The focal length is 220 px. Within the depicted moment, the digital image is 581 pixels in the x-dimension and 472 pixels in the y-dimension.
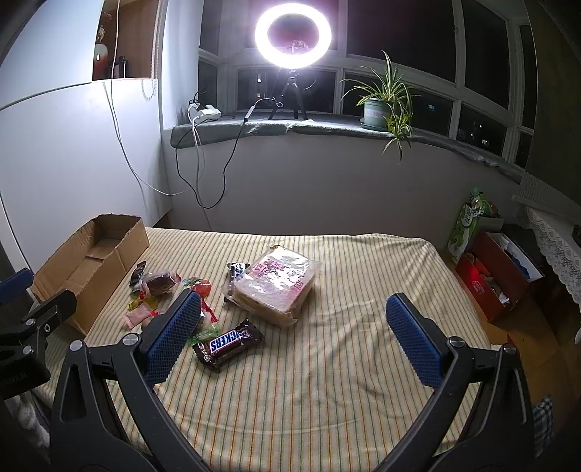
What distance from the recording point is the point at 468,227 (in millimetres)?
679

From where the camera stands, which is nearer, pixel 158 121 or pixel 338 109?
pixel 158 121

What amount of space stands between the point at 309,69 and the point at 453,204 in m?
1.131

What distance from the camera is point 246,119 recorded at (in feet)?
2.130

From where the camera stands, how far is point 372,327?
0.879 ft

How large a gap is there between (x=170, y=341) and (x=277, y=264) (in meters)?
0.245

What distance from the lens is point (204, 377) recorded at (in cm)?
20.1

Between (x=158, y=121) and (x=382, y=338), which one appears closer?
(x=382, y=338)

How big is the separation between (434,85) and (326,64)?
2.475 feet

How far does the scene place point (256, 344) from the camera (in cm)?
24.3

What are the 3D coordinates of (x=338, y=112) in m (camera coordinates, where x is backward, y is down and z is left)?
(-1.247, -0.730, -0.297)

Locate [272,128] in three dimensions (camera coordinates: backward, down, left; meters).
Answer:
(-0.645, -0.314, 0.058)

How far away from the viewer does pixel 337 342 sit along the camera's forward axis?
25.0 centimetres

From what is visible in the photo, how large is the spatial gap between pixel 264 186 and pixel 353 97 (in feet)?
3.111

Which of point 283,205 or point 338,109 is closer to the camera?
point 283,205

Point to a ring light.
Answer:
(292,35)

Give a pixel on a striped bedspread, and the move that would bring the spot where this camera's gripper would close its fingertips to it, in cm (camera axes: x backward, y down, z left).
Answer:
(327,381), offset (-7.6, 13.2, -3.9)

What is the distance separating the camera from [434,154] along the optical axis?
637 mm

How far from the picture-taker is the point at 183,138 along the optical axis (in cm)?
66.0
